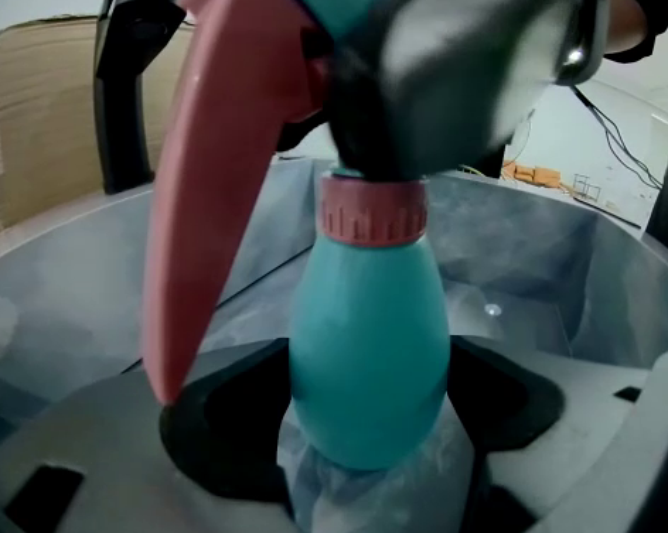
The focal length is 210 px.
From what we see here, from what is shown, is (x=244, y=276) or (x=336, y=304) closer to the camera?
(x=336, y=304)

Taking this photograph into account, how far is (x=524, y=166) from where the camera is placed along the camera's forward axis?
235.1 centimetres

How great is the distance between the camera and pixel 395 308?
5.6cm

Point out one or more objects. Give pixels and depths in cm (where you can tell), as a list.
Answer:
- teal spray bottle (368, 355): 5.9 cm
- pink collar (372, 209): 4.9 cm
- long pink trigger (205, 200)

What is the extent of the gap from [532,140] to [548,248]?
3.765m

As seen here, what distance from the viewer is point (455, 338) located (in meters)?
0.071

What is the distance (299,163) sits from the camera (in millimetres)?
257

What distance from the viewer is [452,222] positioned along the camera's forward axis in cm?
21.2

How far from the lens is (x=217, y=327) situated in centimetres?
21.2

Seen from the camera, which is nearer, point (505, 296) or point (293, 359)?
point (293, 359)

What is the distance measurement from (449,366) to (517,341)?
0.163 meters

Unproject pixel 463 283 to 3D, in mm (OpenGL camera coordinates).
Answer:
(160, -25, -238)

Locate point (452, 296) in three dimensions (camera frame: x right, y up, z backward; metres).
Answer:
(0.135, -0.038, -0.224)

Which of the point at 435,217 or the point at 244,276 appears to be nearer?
the point at 435,217

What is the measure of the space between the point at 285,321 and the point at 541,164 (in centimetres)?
402.7

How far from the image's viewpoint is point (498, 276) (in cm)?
20.7

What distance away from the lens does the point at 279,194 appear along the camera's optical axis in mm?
251

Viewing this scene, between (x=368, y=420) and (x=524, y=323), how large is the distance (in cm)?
21.6
